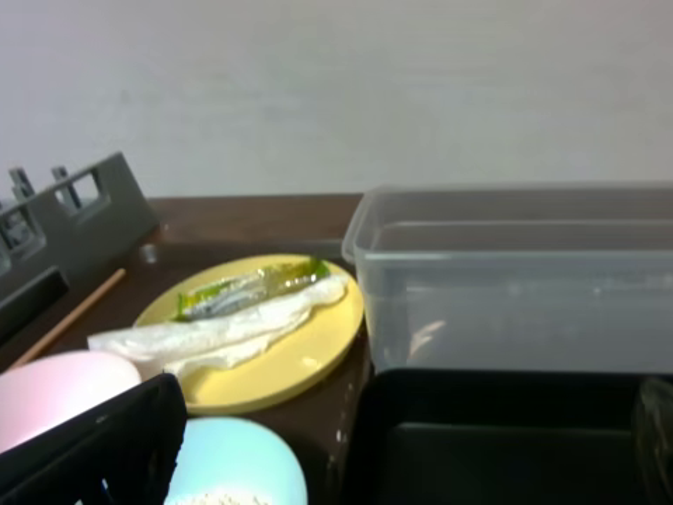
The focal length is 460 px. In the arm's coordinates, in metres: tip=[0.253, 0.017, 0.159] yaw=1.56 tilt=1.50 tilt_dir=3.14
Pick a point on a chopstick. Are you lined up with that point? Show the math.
Chopstick: at (52, 335)
Going straight down, the gripper lands: below the picture
Error right in the picture ~ -0.316 m
Error up in the picture ~ 0.233 m
Picture right, in the arm's axes = (cos(yaw), sin(yaw)) = (cos(1.56), sin(1.56)) = (0.011, 1.000)
Picture up, in the arm's axes = (-sin(yaw), cos(yaw)) = (-1.000, 0.011)
Move = error right * picture right + error up * picture up = -0.316 * (0.011, 1.000) + 0.233 * (-1.000, 0.011) = (-0.236, -0.313) m
New position = tip + move = (0.253, 0.017) + (-0.236, -0.313) = (0.017, -0.296) m
Distance to move = sqrt((-0.236)**2 + (-0.313)**2) = 0.392 m
Lined up (within 0.02 m)? 0.392 >= 0.02, so no
